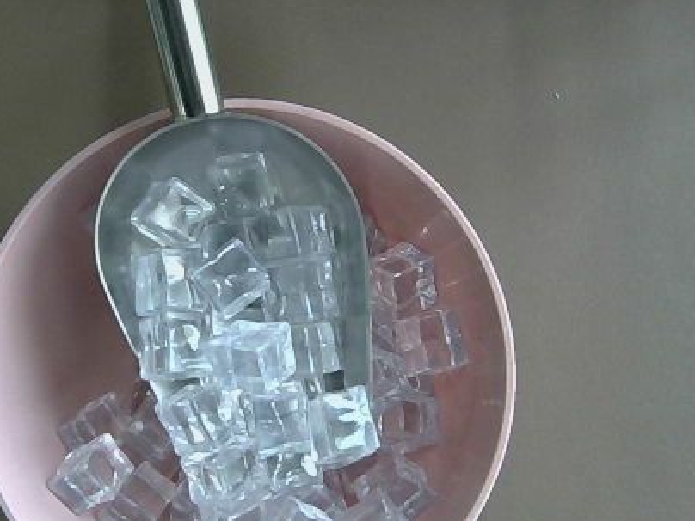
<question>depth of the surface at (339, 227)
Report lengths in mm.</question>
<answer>288 millimetres.</answer>
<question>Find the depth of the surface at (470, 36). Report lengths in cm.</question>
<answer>39.0 centimetres.</answer>
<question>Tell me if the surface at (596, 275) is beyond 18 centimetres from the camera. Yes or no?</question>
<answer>Yes.</answer>
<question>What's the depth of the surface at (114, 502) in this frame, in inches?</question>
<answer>12.3 inches.</answer>
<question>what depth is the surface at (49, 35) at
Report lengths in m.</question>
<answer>0.392 metres.</answer>
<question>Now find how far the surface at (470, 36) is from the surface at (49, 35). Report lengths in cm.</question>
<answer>20.8 centimetres.</answer>
